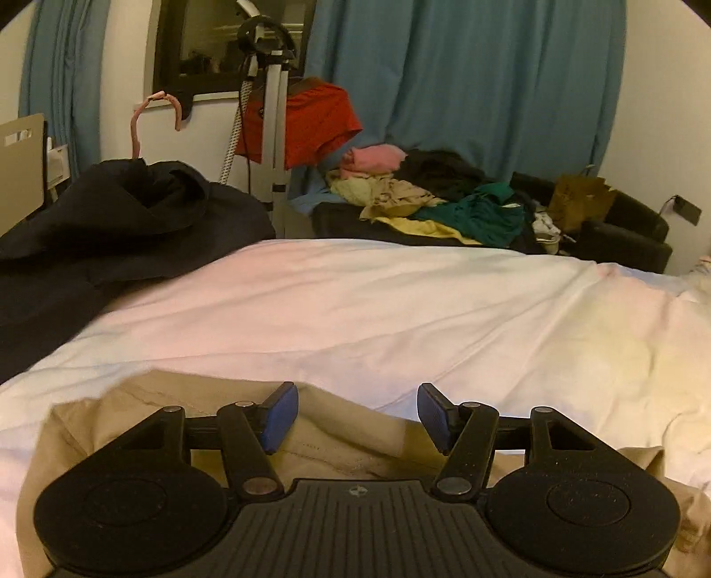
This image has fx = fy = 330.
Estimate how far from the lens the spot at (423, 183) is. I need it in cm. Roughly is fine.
107
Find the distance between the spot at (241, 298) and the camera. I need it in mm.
334
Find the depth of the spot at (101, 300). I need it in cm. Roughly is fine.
25
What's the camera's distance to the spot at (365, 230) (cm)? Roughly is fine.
98
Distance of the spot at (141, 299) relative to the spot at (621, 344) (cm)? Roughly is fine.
60
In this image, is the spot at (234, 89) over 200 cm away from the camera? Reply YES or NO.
NO
